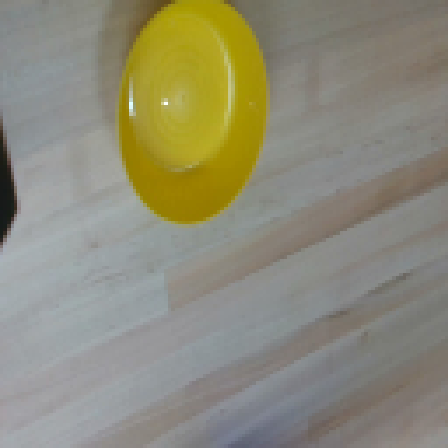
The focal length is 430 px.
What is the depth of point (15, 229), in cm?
34.1
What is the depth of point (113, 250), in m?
0.37
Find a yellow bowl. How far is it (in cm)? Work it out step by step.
Location: (194, 110)
Edges: (120, 112), (264, 112)
Size in the image = 264 - 120 = 144 px
True size ≈ 11.5 cm
Depth = focal length · true size / size in the image = 430 · 11.5 / 144 = 34.3 cm
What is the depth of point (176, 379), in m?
0.44
